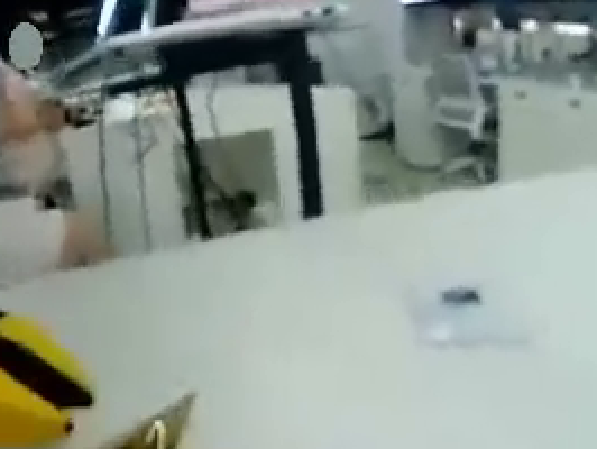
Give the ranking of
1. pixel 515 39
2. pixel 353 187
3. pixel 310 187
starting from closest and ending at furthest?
1. pixel 310 187
2. pixel 353 187
3. pixel 515 39

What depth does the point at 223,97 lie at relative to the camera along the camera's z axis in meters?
1.806

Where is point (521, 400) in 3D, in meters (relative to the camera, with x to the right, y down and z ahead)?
(0.103, 0.072, 0.181)

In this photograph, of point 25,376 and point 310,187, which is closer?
point 25,376

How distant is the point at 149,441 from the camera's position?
0.125 m

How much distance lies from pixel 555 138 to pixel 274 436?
2779 millimetres

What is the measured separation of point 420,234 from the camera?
36.3 centimetres

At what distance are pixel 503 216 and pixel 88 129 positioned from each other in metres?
1.492

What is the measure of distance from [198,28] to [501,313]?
32.1cm

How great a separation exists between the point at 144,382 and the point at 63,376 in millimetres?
65

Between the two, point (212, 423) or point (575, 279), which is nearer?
point (212, 423)

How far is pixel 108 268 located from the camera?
0.334 metres

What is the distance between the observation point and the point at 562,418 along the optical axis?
166 millimetres

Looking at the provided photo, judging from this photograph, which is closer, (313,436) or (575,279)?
(313,436)

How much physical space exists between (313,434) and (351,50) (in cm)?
453.1

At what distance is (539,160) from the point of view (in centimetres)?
254.8

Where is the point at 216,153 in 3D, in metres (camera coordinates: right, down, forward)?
(-0.292, -0.260, 1.690)

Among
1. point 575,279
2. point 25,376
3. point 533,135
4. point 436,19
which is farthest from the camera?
point 436,19

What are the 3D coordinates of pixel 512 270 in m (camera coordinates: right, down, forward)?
(0.148, 0.027, 0.297)

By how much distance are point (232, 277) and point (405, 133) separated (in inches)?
144.36

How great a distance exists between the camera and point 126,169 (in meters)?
1.567

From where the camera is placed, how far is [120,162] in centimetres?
155.8

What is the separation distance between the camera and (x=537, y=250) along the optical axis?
12.81 inches
